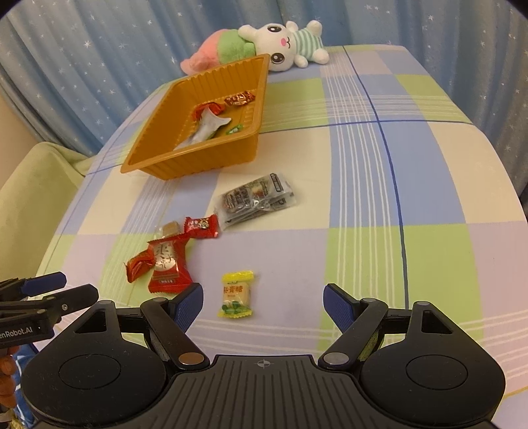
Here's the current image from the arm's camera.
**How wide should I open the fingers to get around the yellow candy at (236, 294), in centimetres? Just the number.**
2.5

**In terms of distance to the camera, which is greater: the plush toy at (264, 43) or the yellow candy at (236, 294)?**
plush toy

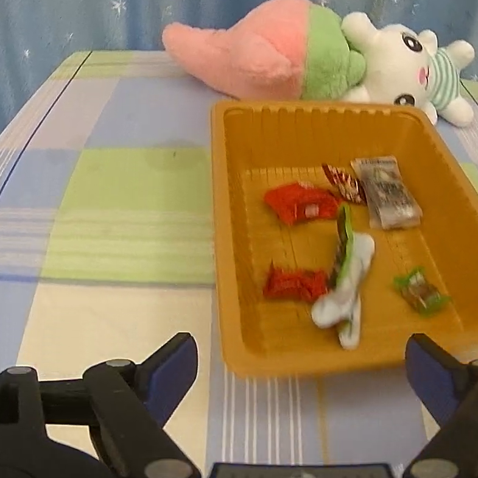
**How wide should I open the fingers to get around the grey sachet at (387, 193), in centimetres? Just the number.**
4.2

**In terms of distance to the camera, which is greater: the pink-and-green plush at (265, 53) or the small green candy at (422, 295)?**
pink-and-green plush

